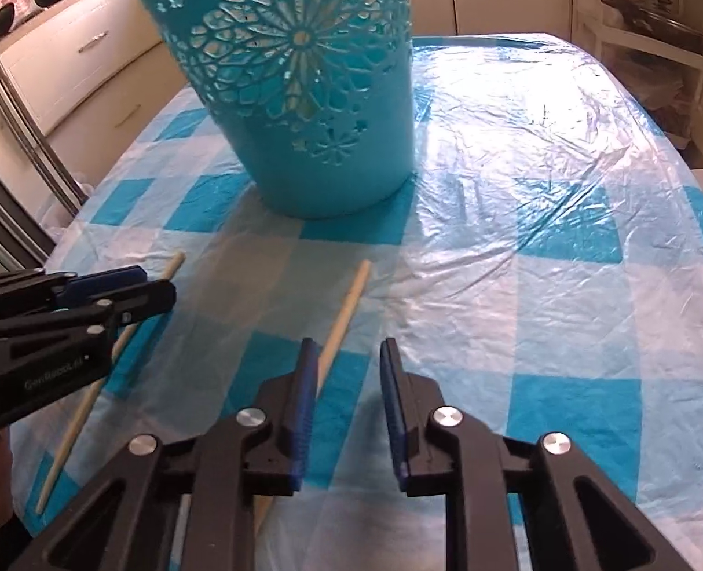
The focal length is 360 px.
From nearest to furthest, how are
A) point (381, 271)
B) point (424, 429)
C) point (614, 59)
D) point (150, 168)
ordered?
point (424, 429) < point (381, 271) < point (150, 168) < point (614, 59)

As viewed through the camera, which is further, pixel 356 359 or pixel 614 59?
pixel 614 59

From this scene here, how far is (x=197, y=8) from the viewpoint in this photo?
0.294ft

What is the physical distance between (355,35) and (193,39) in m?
0.064

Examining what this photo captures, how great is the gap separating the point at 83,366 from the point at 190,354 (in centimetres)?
6.6

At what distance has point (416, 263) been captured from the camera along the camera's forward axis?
16.0 cm

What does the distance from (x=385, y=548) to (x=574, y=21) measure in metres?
1.200

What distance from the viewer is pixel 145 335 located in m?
0.170

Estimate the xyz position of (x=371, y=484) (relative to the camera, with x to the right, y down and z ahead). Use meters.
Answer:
(0.007, 0.069, 0.110)

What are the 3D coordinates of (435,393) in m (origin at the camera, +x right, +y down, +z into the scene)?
(0.023, 0.029, 0.092)

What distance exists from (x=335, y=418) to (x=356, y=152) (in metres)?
0.116

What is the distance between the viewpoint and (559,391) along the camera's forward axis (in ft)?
0.366

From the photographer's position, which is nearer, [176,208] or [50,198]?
[176,208]

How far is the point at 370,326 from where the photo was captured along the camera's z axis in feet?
0.485

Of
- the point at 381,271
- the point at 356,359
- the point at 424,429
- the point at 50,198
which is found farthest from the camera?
the point at 50,198

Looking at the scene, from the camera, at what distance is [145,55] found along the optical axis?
0.980 meters

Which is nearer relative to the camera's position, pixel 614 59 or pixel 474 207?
pixel 474 207

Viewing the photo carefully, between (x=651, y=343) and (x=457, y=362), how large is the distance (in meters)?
0.086

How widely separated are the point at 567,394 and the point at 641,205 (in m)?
0.118

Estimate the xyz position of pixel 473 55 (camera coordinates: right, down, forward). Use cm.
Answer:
(11.7, -21.5, 27.1)

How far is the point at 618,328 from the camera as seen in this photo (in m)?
0.116

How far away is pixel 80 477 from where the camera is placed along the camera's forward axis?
12.4 centimetres

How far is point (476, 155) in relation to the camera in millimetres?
194
